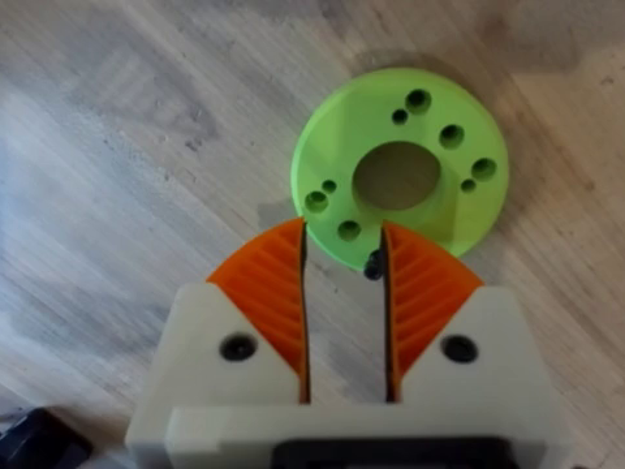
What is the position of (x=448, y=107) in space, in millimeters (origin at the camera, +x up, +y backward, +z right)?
(49, -179, 52)

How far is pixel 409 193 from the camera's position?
0.218 m

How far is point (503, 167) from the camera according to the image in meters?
0.187

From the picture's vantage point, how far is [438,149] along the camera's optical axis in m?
0.187

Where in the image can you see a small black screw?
(373, 269)

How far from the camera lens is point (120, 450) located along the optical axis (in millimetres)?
311

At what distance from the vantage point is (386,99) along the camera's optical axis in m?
0.181

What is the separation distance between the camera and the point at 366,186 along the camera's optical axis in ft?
0.717

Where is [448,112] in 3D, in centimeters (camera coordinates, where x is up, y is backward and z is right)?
(4.7, -18.0, 5.2)

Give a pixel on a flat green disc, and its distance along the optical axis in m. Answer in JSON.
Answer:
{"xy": [399, 176], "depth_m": 0.216}

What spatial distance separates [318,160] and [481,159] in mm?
66

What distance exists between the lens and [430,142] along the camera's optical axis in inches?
7.33

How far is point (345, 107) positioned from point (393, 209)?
58 millimetres

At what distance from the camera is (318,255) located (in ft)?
0.772

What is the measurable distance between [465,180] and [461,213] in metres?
0.014

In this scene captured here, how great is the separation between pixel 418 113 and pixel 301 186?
0.056m
